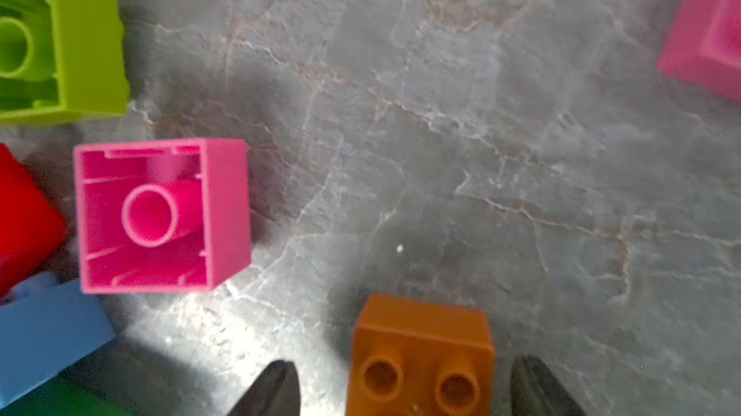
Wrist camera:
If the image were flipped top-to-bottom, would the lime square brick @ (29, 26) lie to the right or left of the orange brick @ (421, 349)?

left

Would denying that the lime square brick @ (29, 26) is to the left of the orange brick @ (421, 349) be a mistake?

yes

